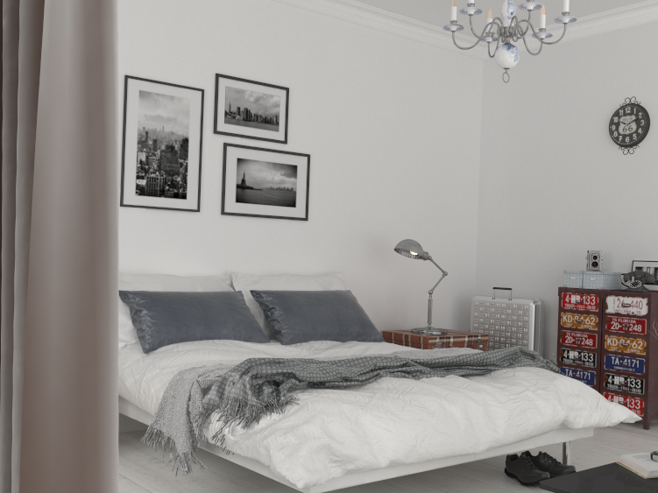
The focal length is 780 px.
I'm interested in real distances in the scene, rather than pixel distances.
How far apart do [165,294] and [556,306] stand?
324 centimetres

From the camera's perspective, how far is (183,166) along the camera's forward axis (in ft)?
16.7

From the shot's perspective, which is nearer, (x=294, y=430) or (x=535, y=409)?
(x=294, y=430)

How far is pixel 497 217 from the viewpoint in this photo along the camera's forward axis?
6.68 m

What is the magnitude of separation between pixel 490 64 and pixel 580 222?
1.71m

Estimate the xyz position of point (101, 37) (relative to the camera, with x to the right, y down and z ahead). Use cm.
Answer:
(-22, -20, 76)

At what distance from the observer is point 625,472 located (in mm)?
2942

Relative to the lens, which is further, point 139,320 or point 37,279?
point 139,320

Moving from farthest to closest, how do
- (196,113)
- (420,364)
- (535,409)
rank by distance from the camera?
(196,113)
(420,364)
(535,409)

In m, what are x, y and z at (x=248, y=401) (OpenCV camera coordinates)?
(-0.32, 0.63, 3.14)

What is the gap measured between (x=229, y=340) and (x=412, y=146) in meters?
2.62

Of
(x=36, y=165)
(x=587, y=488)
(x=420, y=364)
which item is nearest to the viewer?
(x=36, y=165)

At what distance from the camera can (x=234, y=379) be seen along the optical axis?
338 cm

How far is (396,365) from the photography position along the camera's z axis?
3.75 m

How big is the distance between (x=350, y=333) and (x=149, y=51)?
2.20 meters

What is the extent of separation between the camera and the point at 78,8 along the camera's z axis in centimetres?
74

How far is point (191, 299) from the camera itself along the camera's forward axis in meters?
4.55

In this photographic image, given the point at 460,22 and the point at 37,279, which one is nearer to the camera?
the point at 37,279

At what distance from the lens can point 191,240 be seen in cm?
512

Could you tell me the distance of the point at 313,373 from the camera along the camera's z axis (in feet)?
11.0

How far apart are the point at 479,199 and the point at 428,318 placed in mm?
1530

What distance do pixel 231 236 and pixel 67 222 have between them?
461cm

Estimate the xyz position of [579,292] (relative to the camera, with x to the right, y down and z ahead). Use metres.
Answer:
(1.85, 0.34, 5.69)
